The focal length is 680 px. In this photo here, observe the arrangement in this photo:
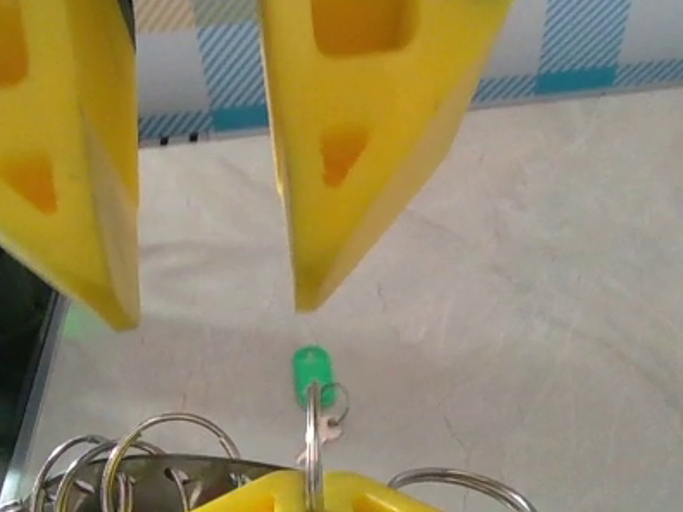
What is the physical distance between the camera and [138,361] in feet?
1.355

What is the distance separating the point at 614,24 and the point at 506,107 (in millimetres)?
175

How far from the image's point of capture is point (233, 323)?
43.6 cm

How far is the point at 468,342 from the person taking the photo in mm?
415

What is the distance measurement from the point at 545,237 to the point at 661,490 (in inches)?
7.98

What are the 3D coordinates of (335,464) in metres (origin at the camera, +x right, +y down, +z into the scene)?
(-0.003, 0.108, 0.352)

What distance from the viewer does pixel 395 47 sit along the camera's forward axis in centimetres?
7.5

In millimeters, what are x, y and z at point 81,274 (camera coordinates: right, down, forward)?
(-25, 2, 65)

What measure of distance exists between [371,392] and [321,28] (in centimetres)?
33.2

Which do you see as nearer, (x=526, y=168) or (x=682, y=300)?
(x=682, y=300)

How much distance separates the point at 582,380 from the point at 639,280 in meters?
0.101

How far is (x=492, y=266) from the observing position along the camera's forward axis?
1.537ft

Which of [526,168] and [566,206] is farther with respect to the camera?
[526,168]

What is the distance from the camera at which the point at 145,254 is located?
1.628ft

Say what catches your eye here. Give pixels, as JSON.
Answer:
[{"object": "keyring", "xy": [311, 443]}]

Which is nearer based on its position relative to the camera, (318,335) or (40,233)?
(40,233)

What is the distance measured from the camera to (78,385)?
0.400 meters

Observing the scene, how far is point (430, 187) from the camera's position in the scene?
21.61 inches
